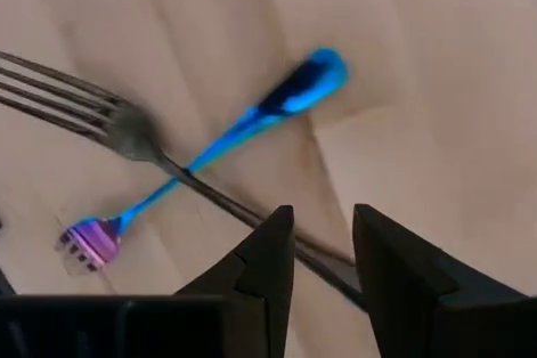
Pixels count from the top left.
- Lining up with the dark fork @ [103, 119] — what's the left/right and up/down move for the gripper, in cm? Tell me briefly.
- The move is 9.6 centimetres left and 1.3 centimetres up.
- Where's the blue fork @ [205, 153] relative to the claw, left or right? Tell me briefly.
- Should be left.
- Is the gripper going to be short of the dark fork @ [103, 119] even after moving 4 centimetres in the direction it points?
- yes
